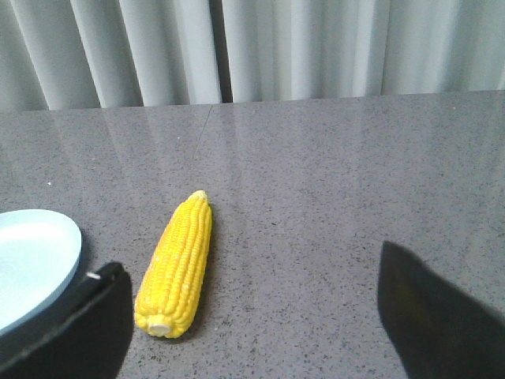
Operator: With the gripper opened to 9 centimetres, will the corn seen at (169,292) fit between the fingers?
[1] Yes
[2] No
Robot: 1
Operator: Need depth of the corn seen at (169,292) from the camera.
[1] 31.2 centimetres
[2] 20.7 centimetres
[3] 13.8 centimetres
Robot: 1
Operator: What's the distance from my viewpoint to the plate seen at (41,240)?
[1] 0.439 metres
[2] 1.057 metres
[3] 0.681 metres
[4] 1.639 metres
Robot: 1
